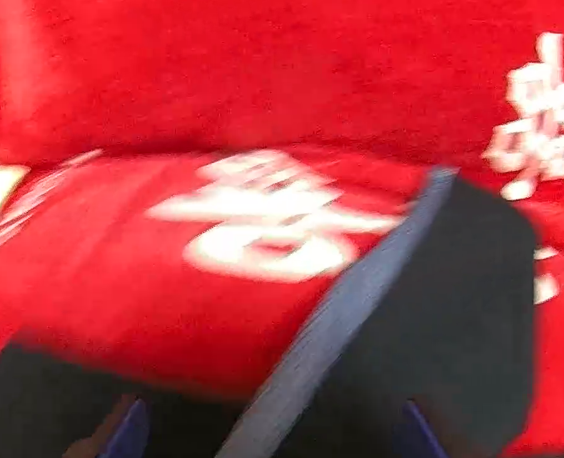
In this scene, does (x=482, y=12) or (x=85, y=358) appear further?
(x=482, y=12)

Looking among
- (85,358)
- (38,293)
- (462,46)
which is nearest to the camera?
(85,358)

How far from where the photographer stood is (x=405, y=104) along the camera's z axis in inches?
14.05

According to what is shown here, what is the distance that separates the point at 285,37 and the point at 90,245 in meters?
0.262

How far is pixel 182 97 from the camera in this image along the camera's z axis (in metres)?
0.358

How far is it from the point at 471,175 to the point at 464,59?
133 millimetres

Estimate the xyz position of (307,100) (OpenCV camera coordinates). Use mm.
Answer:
(24, -125, 359)

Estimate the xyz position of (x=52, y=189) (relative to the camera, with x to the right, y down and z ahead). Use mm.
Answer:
(-273, -58, 405)

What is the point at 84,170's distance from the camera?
418mm

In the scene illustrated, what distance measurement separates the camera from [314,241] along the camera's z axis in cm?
34.3

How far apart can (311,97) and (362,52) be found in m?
0.067

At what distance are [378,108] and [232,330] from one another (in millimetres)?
250

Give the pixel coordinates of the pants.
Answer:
[438,298]

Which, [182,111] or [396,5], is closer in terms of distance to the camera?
[396,5]

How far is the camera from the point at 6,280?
11.34 inches

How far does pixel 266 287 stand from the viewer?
0.973 ft

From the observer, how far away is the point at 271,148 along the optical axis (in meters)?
0.396

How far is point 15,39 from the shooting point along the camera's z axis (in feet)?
1.064
